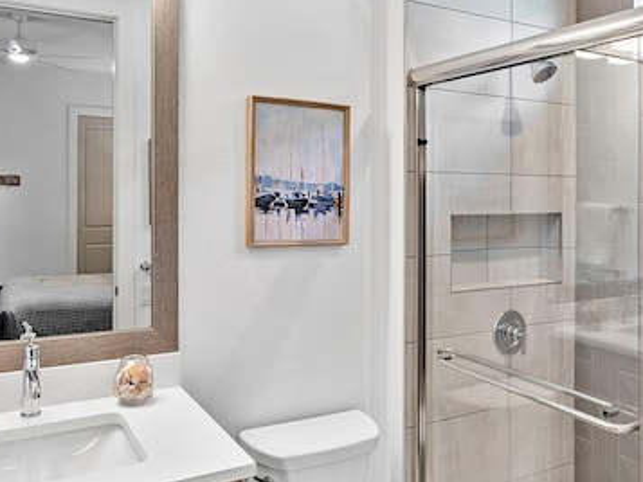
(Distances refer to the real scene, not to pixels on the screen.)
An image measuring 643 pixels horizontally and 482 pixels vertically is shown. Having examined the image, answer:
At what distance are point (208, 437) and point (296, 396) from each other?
557mm

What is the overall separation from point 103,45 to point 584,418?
1563 mm

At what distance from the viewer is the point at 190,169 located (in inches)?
64.6

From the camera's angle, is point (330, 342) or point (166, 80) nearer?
point (166, 80)

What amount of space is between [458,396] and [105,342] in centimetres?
109

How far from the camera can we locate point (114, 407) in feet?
4.84

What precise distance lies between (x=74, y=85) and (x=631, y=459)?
66.5 inches

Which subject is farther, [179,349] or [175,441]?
[179,349]

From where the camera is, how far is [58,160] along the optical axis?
58.6 inches

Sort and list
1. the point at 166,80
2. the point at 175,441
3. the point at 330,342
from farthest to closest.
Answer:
the point at 330,342, the point at 166,80, the point at 175,441

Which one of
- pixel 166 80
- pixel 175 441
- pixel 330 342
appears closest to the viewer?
pixel 175 441

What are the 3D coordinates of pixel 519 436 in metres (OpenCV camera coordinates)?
(0.59, 0.58, 1.96)

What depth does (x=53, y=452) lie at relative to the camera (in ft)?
4.50

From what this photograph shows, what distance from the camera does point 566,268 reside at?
1712mm

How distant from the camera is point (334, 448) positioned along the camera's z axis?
166 centimetres

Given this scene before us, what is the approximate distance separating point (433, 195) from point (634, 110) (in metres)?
0.62

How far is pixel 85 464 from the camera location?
4.51 feet

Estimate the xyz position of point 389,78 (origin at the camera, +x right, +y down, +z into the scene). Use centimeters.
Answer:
(22, -52, 198)

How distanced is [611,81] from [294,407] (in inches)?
47.7

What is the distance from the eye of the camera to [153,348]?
5.24ft

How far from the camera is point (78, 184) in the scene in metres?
1.51

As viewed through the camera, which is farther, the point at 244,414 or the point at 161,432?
the point at 244,414

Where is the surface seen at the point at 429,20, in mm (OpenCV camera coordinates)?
(340, -702, 1953)
